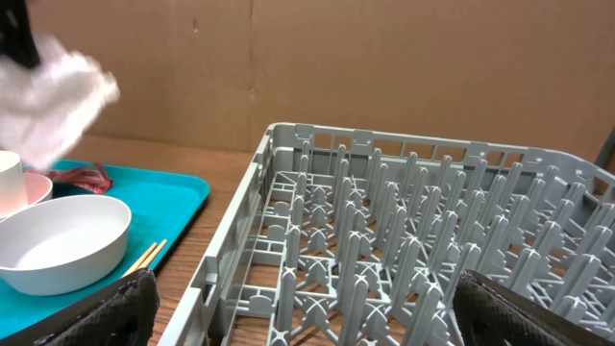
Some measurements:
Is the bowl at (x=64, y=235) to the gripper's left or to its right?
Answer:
Left
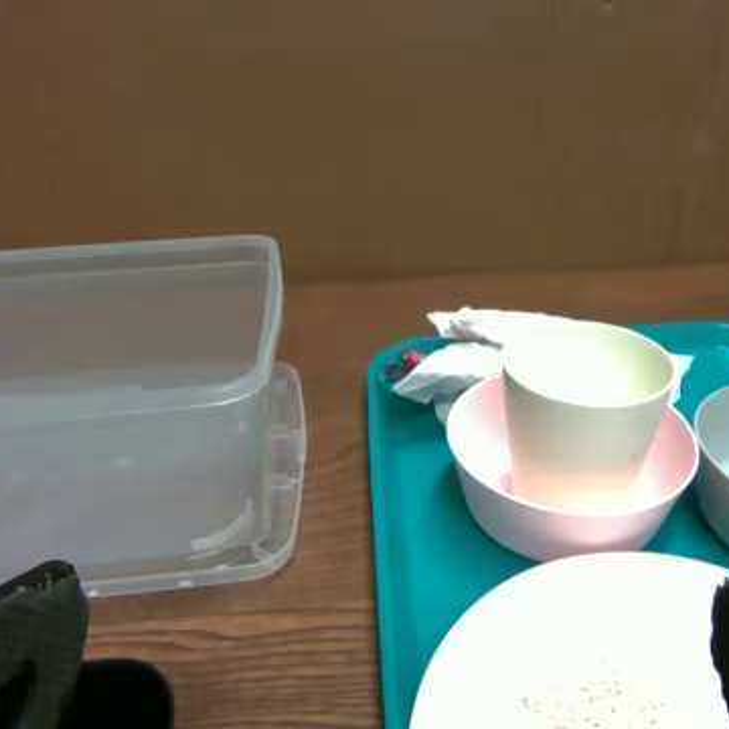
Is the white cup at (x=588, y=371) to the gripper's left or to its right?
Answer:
Right
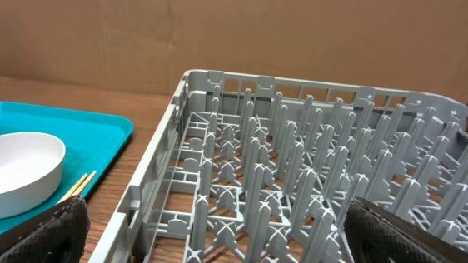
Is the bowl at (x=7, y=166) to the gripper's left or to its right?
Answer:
Left
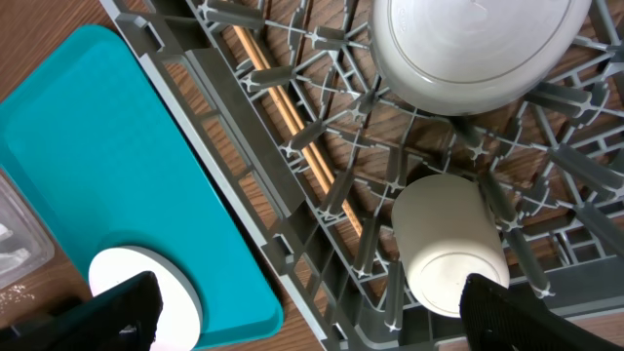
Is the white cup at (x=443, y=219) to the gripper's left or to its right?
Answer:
Right
